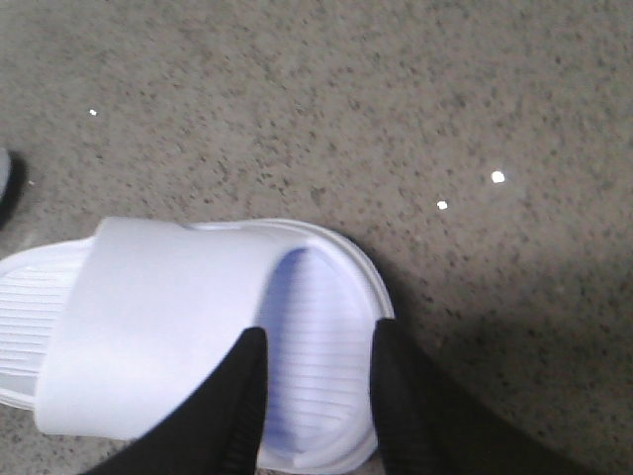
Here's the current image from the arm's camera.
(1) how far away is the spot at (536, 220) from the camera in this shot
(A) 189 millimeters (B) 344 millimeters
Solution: (A) 189 millimeters
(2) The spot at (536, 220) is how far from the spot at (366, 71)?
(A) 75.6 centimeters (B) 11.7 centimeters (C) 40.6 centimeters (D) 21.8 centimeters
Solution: (B) 11.7 centimeters
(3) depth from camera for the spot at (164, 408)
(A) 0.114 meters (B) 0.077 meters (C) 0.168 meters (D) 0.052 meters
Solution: (C) 0.168 meters
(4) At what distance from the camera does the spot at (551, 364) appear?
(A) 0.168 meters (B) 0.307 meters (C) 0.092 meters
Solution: (A) 0.168 meters
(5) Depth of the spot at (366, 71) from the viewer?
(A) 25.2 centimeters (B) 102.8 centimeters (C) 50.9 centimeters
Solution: (A) 25.2 centimeters
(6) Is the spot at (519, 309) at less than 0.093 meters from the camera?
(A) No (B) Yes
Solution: (A) No
